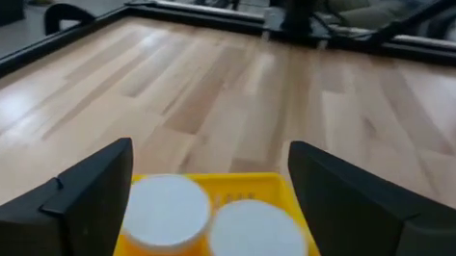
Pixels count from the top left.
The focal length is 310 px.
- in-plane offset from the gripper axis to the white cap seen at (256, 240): 0.023 m to the right / 0.056 m down
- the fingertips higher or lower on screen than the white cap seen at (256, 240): higher
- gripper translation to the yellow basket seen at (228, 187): 0.016 m to the right / 0.063 m down / 0.072 m forward
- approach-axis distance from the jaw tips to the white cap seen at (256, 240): 0.020 m
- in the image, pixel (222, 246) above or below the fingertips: below
